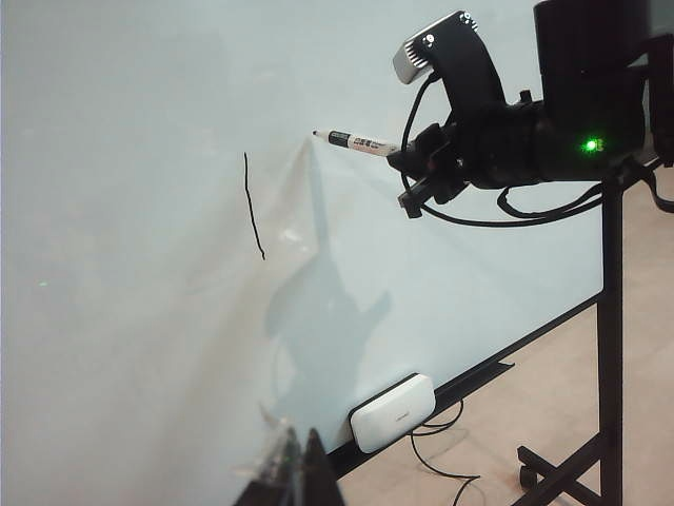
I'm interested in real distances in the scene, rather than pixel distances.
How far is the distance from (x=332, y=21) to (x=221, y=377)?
0.410 metres

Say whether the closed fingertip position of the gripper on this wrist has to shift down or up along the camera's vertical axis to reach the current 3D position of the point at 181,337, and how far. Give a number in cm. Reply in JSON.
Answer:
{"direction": "down", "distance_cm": 5.0}

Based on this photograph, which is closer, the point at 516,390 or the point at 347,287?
the point at 347,287

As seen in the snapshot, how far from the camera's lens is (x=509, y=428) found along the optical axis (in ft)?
5.045

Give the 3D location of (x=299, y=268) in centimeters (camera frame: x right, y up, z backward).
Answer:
(-5.5, -1.6, -56.0)

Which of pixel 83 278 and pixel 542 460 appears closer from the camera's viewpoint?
pixel 83 278

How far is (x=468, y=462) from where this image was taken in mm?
1445

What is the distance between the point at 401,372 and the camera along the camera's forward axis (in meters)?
0.675

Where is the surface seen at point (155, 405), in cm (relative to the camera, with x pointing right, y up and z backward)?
(-20.2, -15.9, -50.7)

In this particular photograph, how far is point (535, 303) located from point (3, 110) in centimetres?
74.4

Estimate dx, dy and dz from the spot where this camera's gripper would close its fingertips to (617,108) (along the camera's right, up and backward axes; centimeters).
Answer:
(16.4, 12.1, -17.9)

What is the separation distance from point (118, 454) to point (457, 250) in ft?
1.589

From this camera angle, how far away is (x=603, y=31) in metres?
0.262

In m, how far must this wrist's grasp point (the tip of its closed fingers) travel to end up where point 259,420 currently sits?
0.514

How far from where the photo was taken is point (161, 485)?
52.9cm

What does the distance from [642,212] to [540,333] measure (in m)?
2.582

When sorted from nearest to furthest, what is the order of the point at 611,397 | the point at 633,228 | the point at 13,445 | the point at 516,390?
the point at 13,445, the point at 611,397, the point at 516,390, the point at 633,228

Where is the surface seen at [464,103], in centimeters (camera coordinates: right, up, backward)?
(8.6, 10.9, -34.8)

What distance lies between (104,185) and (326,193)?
0.231 meters

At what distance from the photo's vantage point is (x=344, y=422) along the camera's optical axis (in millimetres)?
640

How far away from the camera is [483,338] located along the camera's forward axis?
747 millimetres

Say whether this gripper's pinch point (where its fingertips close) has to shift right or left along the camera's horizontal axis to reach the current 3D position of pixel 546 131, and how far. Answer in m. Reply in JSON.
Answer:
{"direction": "right", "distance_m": 0.137}

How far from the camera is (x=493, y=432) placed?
5.027 ft

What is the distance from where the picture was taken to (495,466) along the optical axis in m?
1.410

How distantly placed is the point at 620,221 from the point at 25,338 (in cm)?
88.6

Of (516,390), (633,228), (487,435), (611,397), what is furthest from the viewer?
(633,228)

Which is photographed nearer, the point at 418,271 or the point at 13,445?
the point at 13,445
